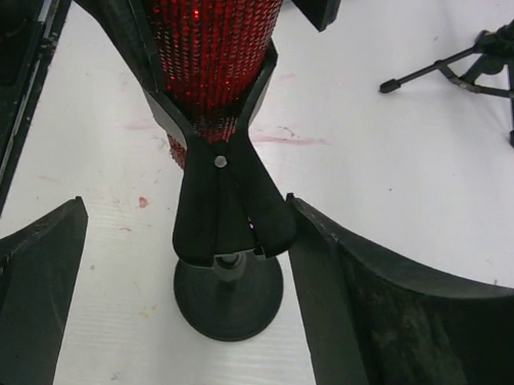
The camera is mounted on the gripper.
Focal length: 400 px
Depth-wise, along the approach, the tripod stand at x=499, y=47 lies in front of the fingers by 0.258 meters.
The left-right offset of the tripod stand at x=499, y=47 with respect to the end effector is 0.309 meters to the right.
